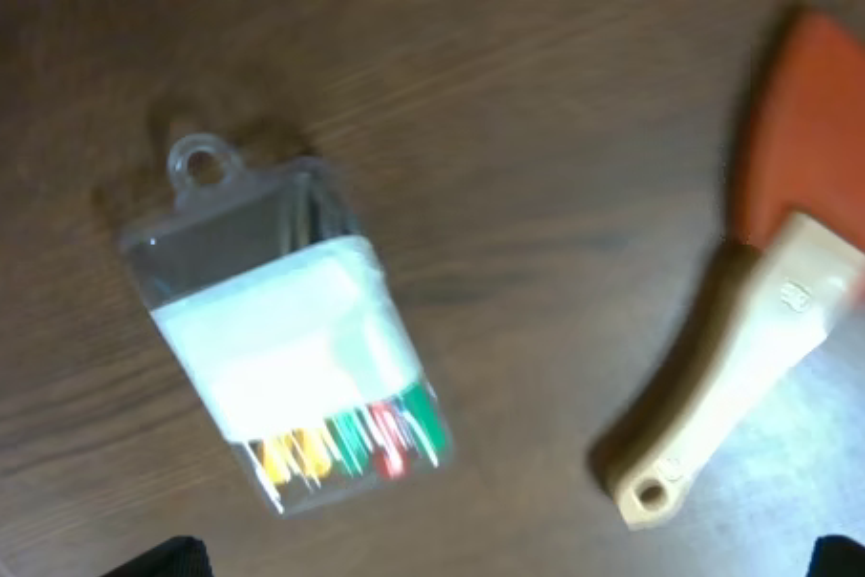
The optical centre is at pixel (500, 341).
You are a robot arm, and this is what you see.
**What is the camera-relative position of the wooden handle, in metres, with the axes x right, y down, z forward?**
(0.105, -0.022, 0.211)

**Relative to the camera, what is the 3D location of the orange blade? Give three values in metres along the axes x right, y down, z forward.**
(0.122, -0.061, 0.206)

